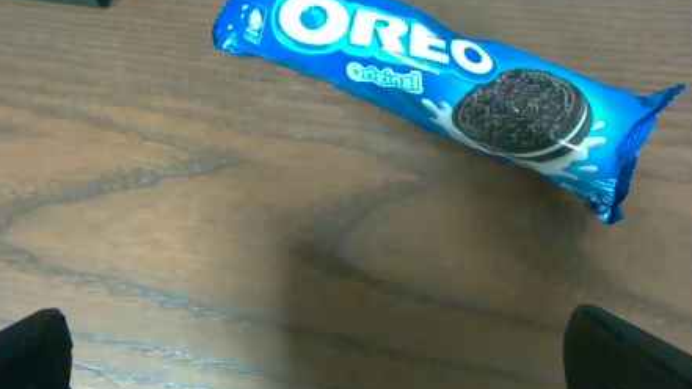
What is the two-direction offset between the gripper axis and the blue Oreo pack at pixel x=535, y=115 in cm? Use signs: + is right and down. 8.2, -0.9
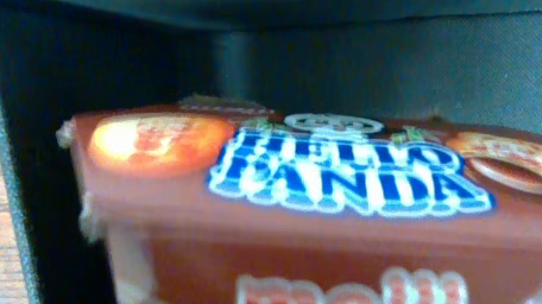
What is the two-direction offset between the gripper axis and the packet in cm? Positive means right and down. 1.2, -3.7
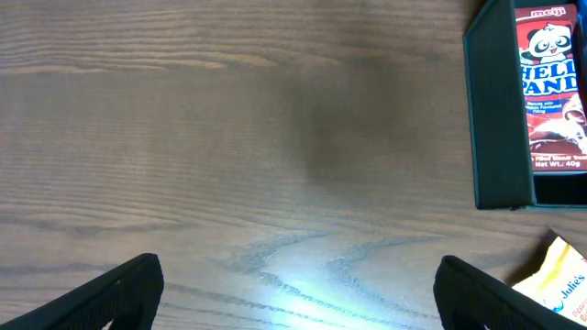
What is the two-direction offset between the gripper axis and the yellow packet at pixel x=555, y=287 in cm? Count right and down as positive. 21.9, 12.9
